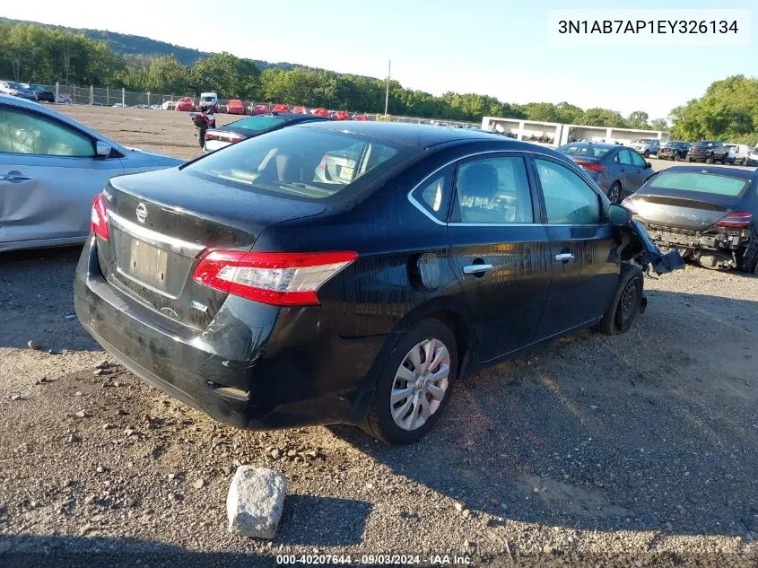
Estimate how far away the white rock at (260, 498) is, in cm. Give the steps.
Endpoints: (252, 465), (252, 538)
Real size ≈ 31.3 cm
Apparent size = 538 - 465 = 73 px
Focal length ≈ 630 px
Distance = focal length * real size / apparent size = 630 * 31.3 / 73 = 270.1 cm
